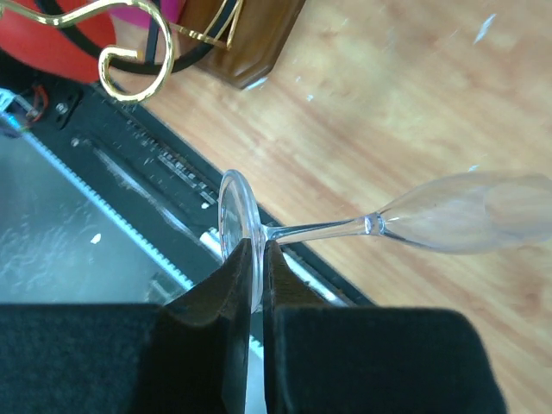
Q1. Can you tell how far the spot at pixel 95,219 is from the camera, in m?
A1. ~0.485 metres

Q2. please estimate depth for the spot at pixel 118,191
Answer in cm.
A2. ~46.9 centimetres

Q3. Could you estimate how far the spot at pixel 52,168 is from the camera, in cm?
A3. ~49.9 centimetres

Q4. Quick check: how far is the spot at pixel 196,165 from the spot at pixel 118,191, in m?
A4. ~0.126 metres

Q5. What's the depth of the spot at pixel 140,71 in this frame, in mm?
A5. ~303 millimetres

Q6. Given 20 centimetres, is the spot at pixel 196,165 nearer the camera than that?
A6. no

